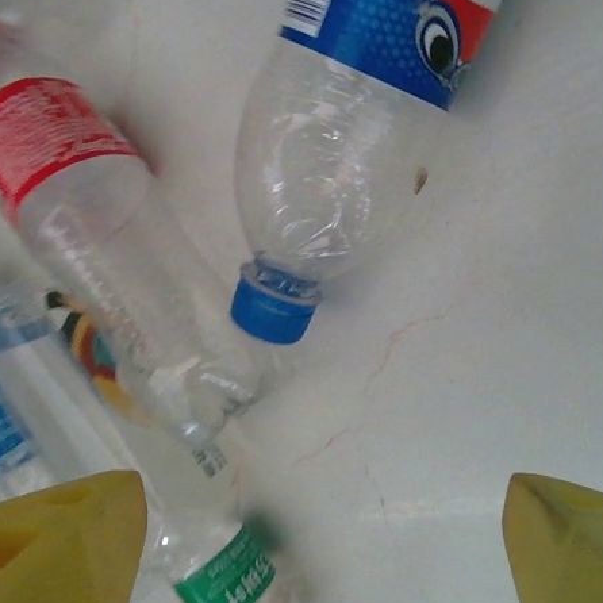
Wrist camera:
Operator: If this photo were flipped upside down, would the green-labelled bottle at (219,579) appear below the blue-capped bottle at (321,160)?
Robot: no
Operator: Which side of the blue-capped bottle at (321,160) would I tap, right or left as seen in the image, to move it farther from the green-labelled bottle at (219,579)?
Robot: left
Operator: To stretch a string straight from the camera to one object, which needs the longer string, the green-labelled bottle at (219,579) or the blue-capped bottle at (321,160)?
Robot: the green-labelled bottle
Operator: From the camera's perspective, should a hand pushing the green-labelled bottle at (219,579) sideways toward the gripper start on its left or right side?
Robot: left
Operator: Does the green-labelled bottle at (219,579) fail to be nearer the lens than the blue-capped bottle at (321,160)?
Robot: yes
